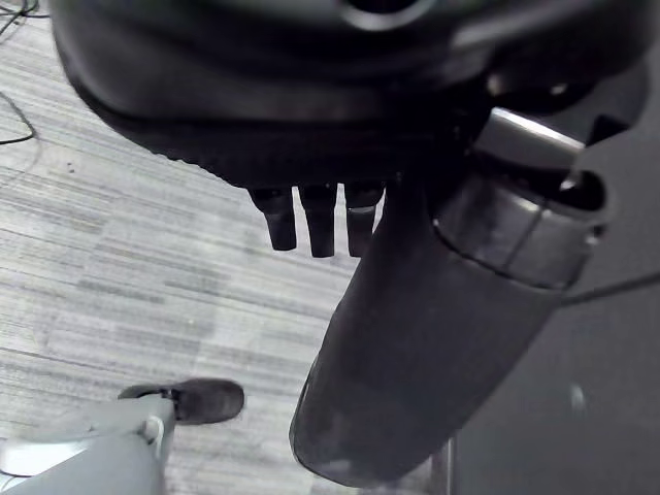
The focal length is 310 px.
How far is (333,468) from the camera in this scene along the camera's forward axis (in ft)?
0.308

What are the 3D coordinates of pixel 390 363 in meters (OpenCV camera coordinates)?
(0.010, 0.023, 0.069)

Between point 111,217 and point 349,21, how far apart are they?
68.0cm

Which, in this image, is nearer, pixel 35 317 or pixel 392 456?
pixel 392 456

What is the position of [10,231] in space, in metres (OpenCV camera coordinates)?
(-0.553, -0.051, 0.511)

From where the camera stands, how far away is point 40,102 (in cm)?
59.2

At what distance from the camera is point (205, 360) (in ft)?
1.790

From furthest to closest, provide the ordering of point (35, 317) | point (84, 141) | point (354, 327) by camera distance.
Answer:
point (84, 141), point (35, 317), point (354, 327)

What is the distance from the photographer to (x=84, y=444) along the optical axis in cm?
23.0

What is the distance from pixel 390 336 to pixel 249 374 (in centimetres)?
56.0

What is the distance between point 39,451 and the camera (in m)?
0.214

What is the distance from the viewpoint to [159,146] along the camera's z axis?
0.203 ft

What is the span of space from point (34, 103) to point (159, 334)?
516 millimetres

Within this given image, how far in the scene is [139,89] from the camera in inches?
1.92

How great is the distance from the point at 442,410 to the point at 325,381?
30 mm

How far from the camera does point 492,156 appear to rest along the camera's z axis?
0.048 meters

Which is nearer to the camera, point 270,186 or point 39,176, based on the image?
point 270,186

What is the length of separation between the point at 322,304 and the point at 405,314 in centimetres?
59.8

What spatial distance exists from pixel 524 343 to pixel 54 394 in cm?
64.9

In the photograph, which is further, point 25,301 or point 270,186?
point 25,301

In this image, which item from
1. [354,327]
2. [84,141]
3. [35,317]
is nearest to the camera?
[354,327]

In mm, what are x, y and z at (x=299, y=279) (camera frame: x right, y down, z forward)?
(-92, 39, 651)

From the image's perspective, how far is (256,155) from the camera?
63 mm
